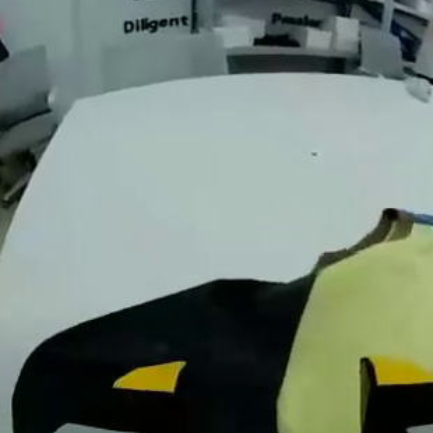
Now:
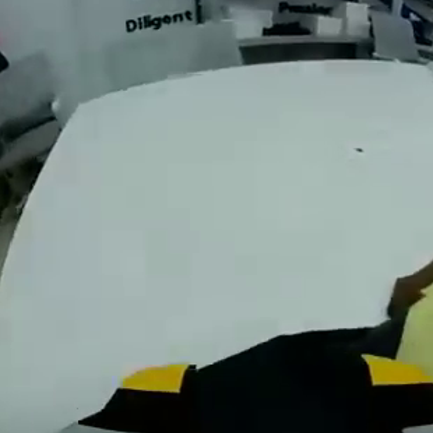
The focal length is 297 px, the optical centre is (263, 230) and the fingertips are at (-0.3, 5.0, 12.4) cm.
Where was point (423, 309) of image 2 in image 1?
[332, 273]
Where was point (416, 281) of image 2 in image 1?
[339, 255]
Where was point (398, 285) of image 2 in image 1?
[323, 257]
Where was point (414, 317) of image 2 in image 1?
[322, 279]
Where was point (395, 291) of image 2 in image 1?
[319, 261]
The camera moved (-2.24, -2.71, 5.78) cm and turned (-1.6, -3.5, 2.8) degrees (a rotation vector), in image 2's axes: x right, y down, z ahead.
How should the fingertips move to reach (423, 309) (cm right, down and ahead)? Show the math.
Match in image 1: (332, 273)
Lens distortion: too large to triangulate
Estimated depth ≈ 19.0 cm
Right of the camera ≈ 11.8 cm
Down from the camera ≈ 5.8 cm
Offset = (right, down, depth) − fingertips = (11.8, 5.8, 19.0) − (-0.3, 5.0, 12.4) = (12.1, 0.8, 6.6) cm
Would the fingertips close on that exact spot? no
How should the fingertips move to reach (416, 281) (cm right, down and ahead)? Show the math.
Match in image 1: (339, 255)
Lens distortion: too large to triangulate
Estimated depth ≈ 22.0 cm
Right of the camera ≈ 12.7 cm
Down from the camera ≈ 4.2 cm
Offset = (right, down, depth) − fingertips = (12.7, 4.2, 22.0) − (-0.3, 5.0, 12.4) = (13.0, -0.8, 9.6) cm
Would the fingertips close on that exact spot? no
